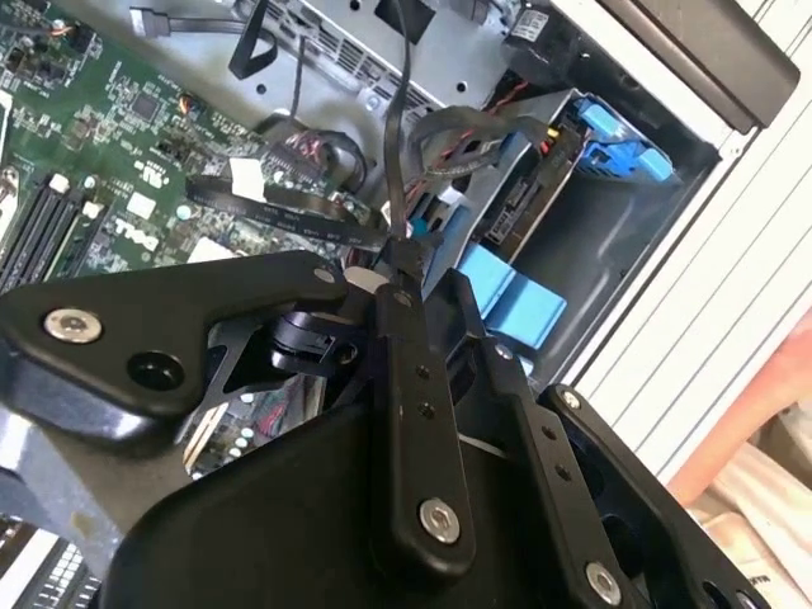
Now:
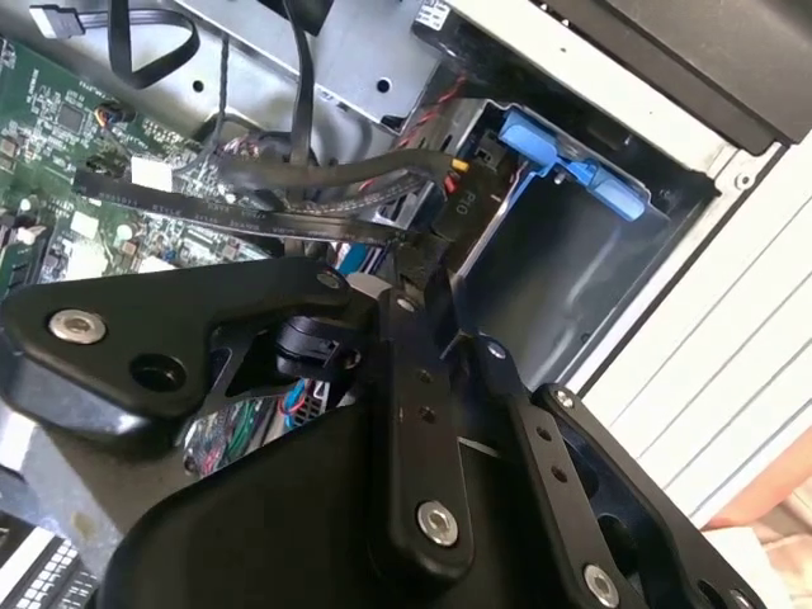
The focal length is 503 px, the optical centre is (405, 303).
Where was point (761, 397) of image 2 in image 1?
[700, 378]
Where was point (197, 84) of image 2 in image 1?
[260, 87]
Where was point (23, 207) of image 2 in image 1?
[86, 185]
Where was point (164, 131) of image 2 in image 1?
[231, 124]
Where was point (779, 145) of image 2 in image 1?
[756, 128]
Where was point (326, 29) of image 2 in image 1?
[423, 41]
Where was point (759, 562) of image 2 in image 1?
hidden
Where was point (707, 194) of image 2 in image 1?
[713, 160]
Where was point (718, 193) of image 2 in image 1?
[720, 159]
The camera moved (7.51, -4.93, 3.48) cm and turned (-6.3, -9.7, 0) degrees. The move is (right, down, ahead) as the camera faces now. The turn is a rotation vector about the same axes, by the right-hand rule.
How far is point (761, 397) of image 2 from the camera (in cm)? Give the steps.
Match in image 1: (700, 378)
Lens distortion: small
Without the rotation = (700, 378) rotated by (6.3, 9.7, 0) degrees = (824, 328)
Disparity in y = 328 − 397 = -69 px
Pixels from centre = 328 − 303 = 25 px
Depth = (focal length × move down − pixels from centre × move ahead) ÷ disparity = (503 × (-4.93) − 25 × 3.48) ÷ (-69) = (-2479.79 − 87) ÷ (-69) = -2566.79 ÷ (-69) = 37.2 cm
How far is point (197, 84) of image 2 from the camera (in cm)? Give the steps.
Match in image 1: (260, 87)
Lens distortion: small
Without the rotation = (260, 87) rotated by (6.3, 9.7, 0) degrees = (343, 27)
Disparity in x = 343 − 197 = 146 px
Pixels from centre = 343 − 405 = -62 px
Depth = (focal length × move right − pixels from centre × move ahead) ÷ disparity = (503 × 7.51 − (-62) × 3.48) ÷ 146 = (3777.53 − (-215.76)) ÷ 146 = 3993.29 ÷ 146 = 27.4 cm
